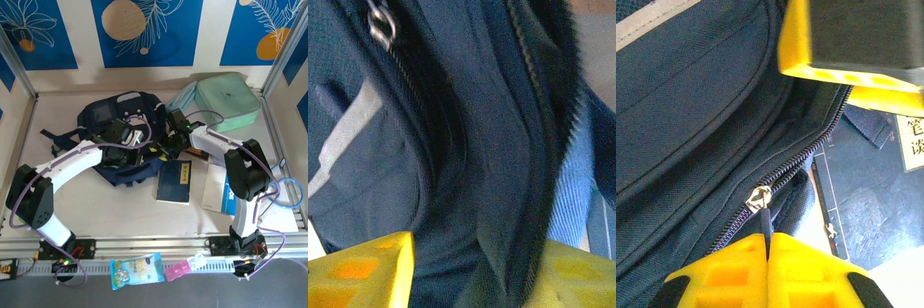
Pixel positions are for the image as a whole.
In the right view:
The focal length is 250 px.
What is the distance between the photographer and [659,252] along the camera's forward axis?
0.442 ft

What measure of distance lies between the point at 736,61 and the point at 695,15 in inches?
1.23

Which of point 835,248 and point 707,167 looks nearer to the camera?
point 707,167

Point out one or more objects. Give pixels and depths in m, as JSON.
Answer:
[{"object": "metal slider", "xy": [759, 198], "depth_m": 0.106}]

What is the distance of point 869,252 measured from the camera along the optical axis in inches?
9.25

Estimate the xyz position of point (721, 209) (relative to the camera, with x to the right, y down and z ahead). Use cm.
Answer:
(-2.3, 2.6, 11.8)

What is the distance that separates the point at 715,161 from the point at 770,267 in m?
0.080

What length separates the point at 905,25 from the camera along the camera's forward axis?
0.070 metres

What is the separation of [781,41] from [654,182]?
0.094 meters

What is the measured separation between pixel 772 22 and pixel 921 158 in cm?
18.5

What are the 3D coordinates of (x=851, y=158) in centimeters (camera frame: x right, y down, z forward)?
(7.0, 0.4, 21.8)

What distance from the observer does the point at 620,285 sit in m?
0.132

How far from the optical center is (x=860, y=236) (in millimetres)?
229

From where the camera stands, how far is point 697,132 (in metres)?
0.132

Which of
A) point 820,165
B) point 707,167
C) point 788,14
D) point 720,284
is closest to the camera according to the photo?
point 720,284

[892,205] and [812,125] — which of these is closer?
[812,125]

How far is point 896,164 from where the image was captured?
9.16 inches

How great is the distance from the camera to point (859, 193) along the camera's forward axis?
223mm
